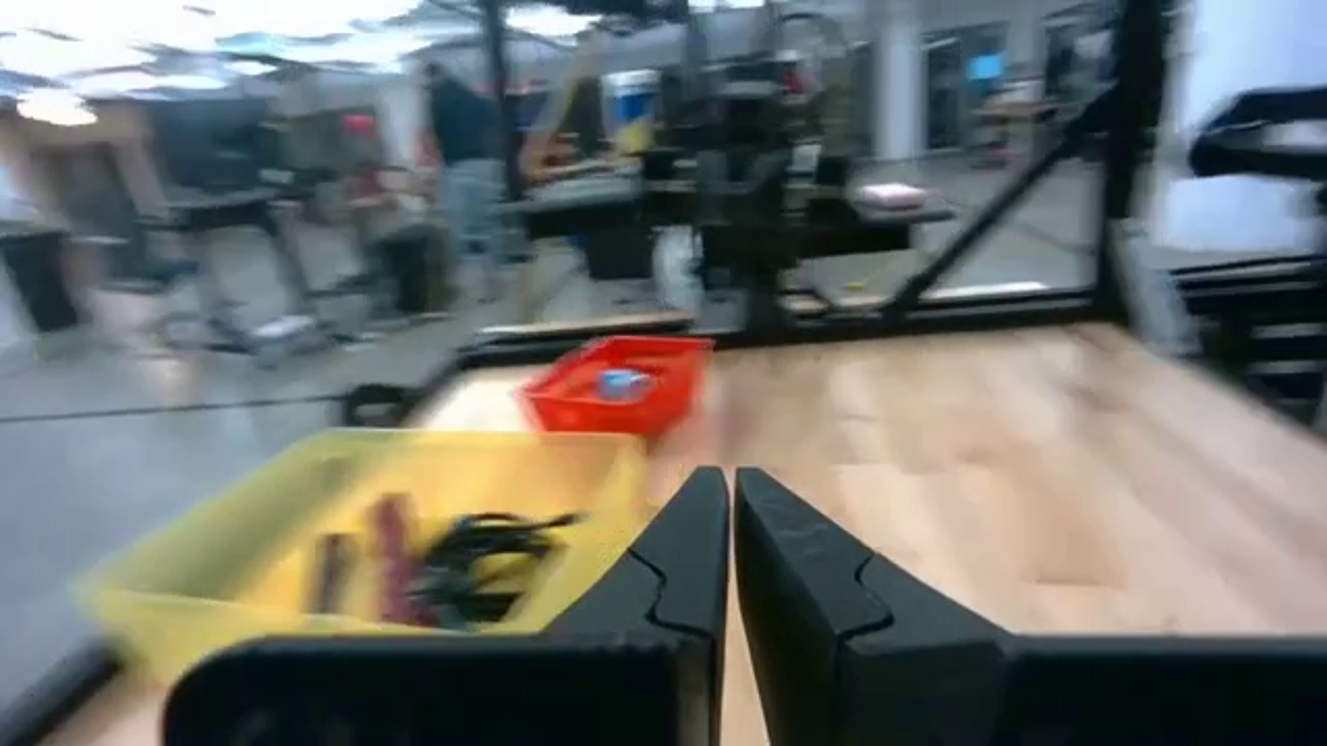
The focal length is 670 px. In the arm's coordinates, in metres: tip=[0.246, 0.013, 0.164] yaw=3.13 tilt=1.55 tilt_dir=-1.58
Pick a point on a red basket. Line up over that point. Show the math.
Red basket: pixel (569, 411)
Going straight down, the gripper lands: below the image
Offset right in the image ≈ -0.108 m
Offset up in the image ≈ 0.388 m
Image right, in the arm's axes = (cos(yaw), sin(yaw)) = (cos(3.13), sin(3.13)) = (-1.000, 0.012)
Image up, in the arm's axes = (-sin(yaw), cos(yaw)) = (-0.012, -1.000)
Move = offset right × image right + offset up × image up = -0.108 × (-1.000, 0.012) + 0.388 × (-0.012, -1.000) = (0.103, -0.389) m
Target = tip + move = (0.246, 0.013) + (0.103, -0.389) = (0.349, -0.376) m
Length of the move = √(0.103² + (-0.389)²) = 0.402 m
Lined up before moving (within 0.02 m)? 0.402 ≥ 0.02, so no
